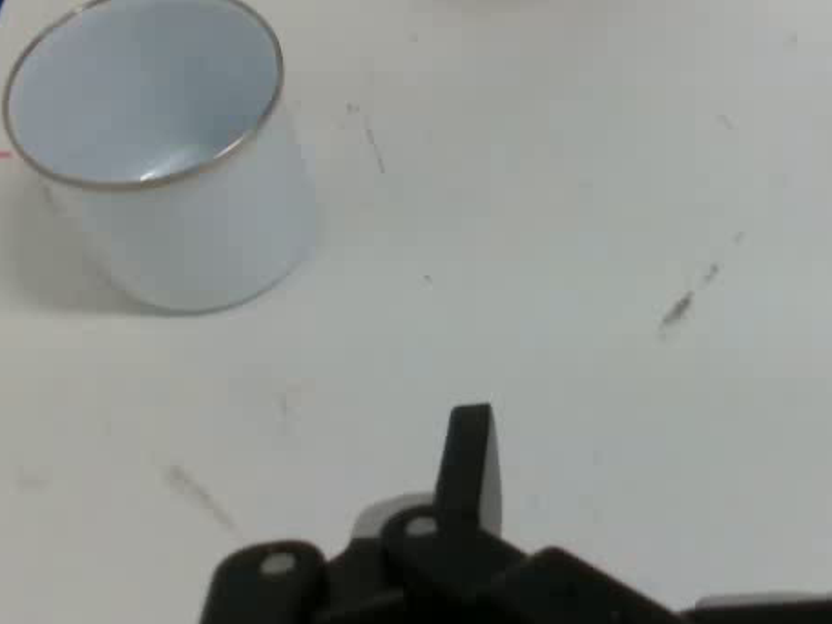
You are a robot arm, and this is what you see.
**Question:** need width of the mug
(in centimetres)
**Answer:** 10.1 centimeters.

**Question:** Tell me the distance from the viewpoint to the mug. (in centimetres)
**Answer:** 52.0 centimeters.

